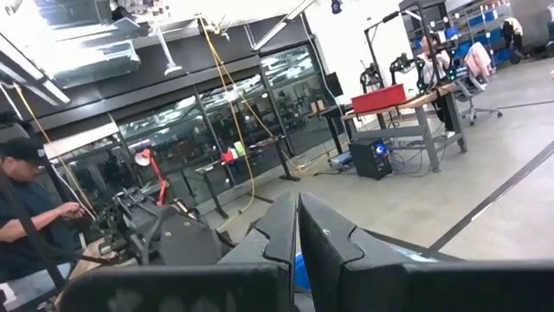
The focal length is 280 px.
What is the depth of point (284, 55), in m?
5.51
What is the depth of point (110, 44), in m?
3.60
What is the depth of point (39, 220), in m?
1.56
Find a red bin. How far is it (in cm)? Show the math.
Pixel: (382, 99)
Endpoints: (353, 106), (404, 92)
Span in pixels = sqrt((404 - 353)^2 + (106 - 92)^2) = 53 px
True span: about 68.6 cm
Distance = focal length * true span / span in pixels = 280 * 68.6 / 53 = 362.4 cm
